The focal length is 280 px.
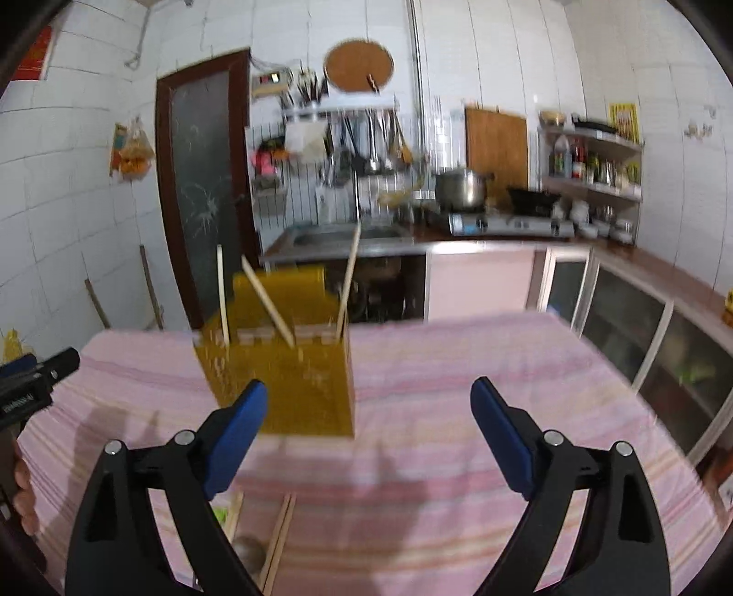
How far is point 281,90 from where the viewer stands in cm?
111.6

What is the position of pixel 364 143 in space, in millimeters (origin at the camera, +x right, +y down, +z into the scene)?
(-13, -786, 1256)

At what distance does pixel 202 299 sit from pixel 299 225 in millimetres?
847

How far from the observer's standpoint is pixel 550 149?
132.9cm

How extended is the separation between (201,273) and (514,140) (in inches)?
82.55

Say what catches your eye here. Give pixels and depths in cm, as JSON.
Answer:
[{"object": "steel sink counter", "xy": [339, 239], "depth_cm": 113.1}, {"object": "pot", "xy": [461, 188], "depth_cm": 108.2}, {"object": "cloth", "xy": [458, 376], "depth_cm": 35.6}]

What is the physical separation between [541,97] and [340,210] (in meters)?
1.550

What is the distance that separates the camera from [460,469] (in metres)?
0.232

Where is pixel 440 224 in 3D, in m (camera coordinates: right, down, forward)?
(0.316, -0.333, 1.174)

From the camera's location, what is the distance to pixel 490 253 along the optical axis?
3.547 ft

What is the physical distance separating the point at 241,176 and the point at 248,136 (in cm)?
23.2

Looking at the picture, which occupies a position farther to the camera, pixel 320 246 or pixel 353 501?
pixel 320 246

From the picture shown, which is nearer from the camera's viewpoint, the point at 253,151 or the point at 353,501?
the point at 353,501

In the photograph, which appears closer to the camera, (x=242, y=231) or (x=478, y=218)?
(x=478, y=218)

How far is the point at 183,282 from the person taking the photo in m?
1.563

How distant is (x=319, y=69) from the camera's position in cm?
110.0

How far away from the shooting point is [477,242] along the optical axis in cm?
101.2

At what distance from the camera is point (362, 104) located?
3.877 ft
